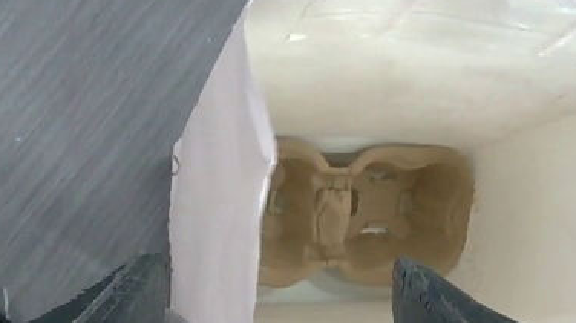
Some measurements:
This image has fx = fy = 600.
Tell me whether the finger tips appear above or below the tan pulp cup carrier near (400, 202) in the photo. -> Below.
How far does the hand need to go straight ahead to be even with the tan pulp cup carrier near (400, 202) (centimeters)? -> 19.3 centimeters.
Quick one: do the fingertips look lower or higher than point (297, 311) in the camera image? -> Higher.
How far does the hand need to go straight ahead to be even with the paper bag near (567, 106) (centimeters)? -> 15.9 centimeters.
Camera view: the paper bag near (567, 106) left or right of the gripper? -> Right.
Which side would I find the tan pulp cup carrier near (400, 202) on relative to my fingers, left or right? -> Right.
